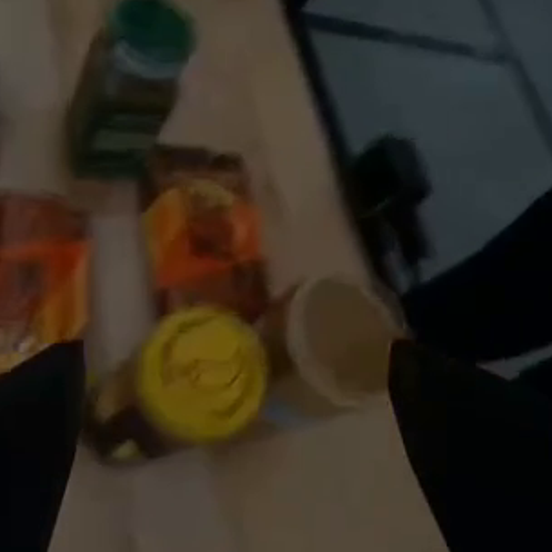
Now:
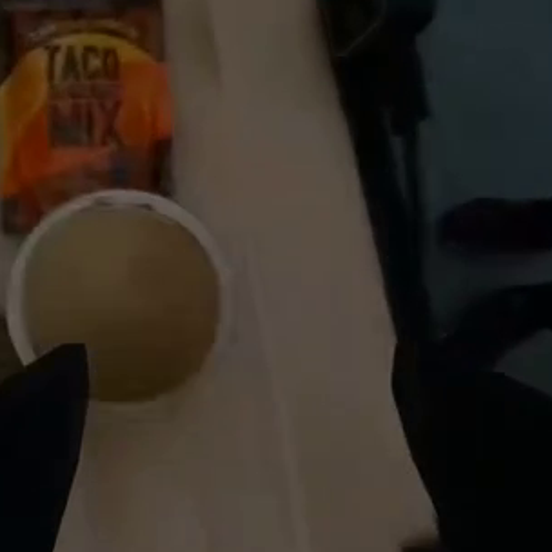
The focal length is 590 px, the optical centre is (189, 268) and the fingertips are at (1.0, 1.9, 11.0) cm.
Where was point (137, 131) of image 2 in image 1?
[242, 254]
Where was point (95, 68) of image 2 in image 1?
[212, 206]
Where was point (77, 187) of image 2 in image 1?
[209, 288]
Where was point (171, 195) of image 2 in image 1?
[264, 303]
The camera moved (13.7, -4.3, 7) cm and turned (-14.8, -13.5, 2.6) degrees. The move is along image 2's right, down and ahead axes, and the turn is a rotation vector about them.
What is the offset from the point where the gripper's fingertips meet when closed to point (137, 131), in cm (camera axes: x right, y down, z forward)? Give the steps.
In image 1: (242, 254)
Lens distortion: small
Corrected for the turn = (242, 254) rotated by (14.8, 13.5, -2.6) degrees = (390, 85)
Shift in x = 390 − 137 = 253 px
Pixels from centre = 390 − 189 = 201 px
Depth = (focal length × move right − pixels from centre × move ahead) ÷ shift = (590 × 13.7 − 201 × 7) ÷ 253 = (8083 − 1407) ÷ 253 = 6676 ÷ 253 = 26.4 cm
Right of the camera = (x − centre x) × depth ÷ focal length = (137 − 189) × 26.4 ÷ 590 = -2.3 cm
Down from the camera = (y − centre y) × depth ÷ focal length = (131 − 268) × 26.4 ÷ 590 = -6.1 cm
From the fingertips = (right, down, depth) − fingertips = (-2.3, -6.1, 26.4) − (1.0, 1.9, 11.0) = (-3.3, -8.0, 15.4) cm
Would closing now pinch that exact spot? no
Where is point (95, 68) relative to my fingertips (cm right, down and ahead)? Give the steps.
In image 1: (212, 206)
Lens distortion: small
Corrected for the turn = (212, 206) rotated by (14.8, 13.5, -2.6) degrees = (355, 33)
Shift in x = 355 − 95 = 260 px
Pixels from centre = 355 − 189 = 166 px
Depth = (focal length × move right − pixels from centre × move ahead) ÷ shift = (590 × 13.7 − 166 × 7) ÷ 260 = (8083 − 1162) ÷ 260 = 6921 ÷ 260 = 26.6 cm
Right of the camera = (x − centre x) × depth ÷ focal length = (95 − 189) × 26.6 ÷ 590 = -4.2 cm
Down from the camera = (y − centre y) × depth ÷ focal length = (68 − 268) × 26.6 ÷ 590 = -9.0 cm
From the fingertips = (right, down, depth) − fingertips = (-4.2, -9.0, 26.6) − (1.0, 1.9, 11.0) = (-5.2, -10.9, 15.6) cm
Would closing now pinch that exact spot? no
